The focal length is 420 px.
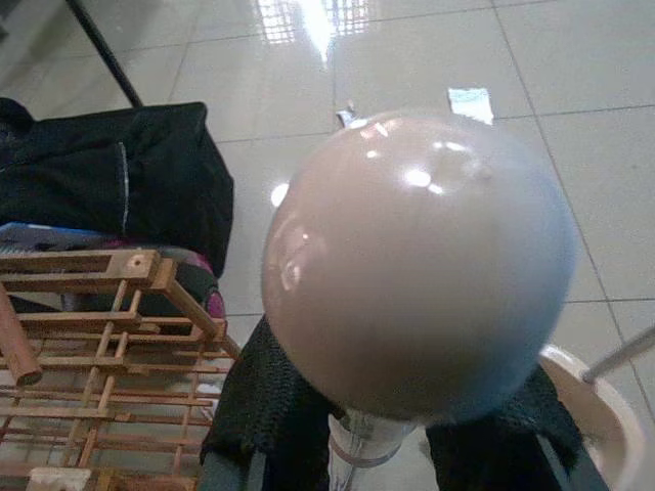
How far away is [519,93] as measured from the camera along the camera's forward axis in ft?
3.649

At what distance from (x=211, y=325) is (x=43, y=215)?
1.105 ft

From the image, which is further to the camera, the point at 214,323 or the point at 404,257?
the point at 214,323

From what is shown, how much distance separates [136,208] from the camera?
679 mm

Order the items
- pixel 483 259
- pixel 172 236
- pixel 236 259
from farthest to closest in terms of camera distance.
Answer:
pixel 236 259 > pixel 172 236 > pixel 483 259

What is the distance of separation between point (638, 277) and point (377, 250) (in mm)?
975

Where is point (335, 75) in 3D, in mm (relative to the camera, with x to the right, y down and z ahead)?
(12, -516, 1245)

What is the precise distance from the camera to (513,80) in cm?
114.2

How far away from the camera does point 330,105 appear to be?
3.860 ft

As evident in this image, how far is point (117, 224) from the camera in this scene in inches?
25.94

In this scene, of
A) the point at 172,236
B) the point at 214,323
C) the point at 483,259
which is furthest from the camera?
the point at 172,236

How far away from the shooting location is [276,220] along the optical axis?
0.066 metres

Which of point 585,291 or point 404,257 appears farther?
point 585,291

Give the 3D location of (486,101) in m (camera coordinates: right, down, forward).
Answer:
(0.417, -0.389, 1.110)

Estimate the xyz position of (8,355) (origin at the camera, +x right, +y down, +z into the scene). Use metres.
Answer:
(-0.268, 0.090, 0.343)

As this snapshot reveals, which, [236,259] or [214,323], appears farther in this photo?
[236,259]

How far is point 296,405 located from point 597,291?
923 millimetres

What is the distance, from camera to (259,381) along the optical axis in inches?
2.50

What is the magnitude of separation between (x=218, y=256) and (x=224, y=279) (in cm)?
6.1

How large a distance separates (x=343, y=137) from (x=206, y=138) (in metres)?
0.890

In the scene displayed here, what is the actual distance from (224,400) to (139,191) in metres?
0.697

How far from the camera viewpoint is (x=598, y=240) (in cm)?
86.9

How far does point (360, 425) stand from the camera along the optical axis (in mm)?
77
